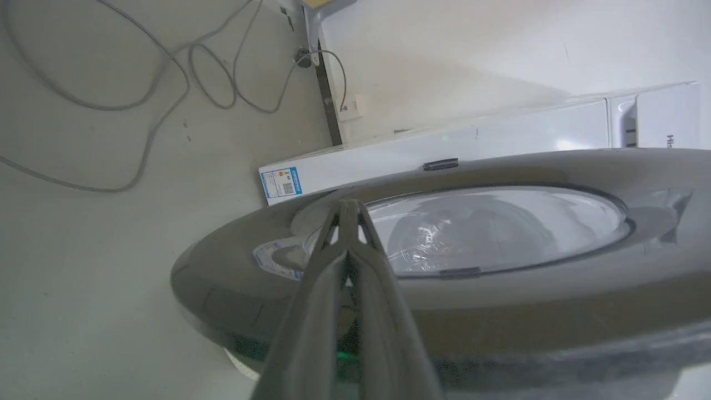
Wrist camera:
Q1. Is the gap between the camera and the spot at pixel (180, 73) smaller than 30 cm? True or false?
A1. false

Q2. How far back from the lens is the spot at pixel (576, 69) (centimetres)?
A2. about 83.5 cm

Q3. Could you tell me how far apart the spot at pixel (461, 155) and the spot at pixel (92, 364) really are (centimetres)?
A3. about 68.4 cm

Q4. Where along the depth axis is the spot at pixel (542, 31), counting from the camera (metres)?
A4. about 0.849 m

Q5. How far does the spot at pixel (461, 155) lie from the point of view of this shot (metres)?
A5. about 0.517 m

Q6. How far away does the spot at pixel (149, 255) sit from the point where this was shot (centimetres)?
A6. about 46.7 cm

